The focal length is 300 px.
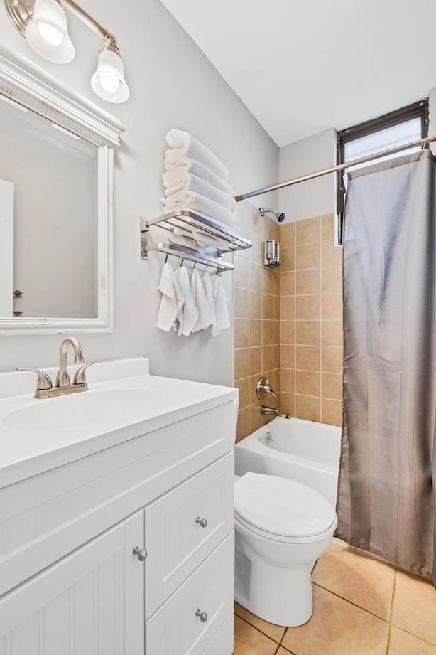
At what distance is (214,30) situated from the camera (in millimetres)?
1519

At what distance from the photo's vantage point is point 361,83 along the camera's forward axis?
1864 millimetres

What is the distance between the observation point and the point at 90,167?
1085 millimetres

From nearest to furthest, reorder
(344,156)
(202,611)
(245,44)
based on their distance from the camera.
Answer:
(202,611), (245,44), (344,156)

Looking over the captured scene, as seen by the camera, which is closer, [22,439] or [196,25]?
[22,439]

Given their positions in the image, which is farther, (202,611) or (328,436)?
(328,436)

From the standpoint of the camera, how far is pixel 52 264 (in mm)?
992

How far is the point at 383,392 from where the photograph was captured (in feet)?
4.61

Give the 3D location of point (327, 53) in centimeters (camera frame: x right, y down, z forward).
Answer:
(60, -149, 166)

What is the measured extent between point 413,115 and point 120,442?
2.68 m

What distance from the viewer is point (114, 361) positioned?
112 centimetres

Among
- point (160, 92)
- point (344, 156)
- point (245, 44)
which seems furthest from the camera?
point (344, 156)

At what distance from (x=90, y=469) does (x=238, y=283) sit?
1.52 meters

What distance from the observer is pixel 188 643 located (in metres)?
0.82

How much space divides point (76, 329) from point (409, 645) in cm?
161

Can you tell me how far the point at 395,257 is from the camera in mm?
1388

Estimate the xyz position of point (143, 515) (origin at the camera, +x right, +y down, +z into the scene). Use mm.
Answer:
(-162, 411, 660)

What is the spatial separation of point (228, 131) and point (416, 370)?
5.52 ft

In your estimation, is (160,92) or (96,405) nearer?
(96,405)

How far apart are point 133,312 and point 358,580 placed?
1.55 m

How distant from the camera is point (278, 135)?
2.37 meters

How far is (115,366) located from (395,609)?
1.48 metres

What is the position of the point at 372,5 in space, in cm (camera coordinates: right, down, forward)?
(72, -149, 141)
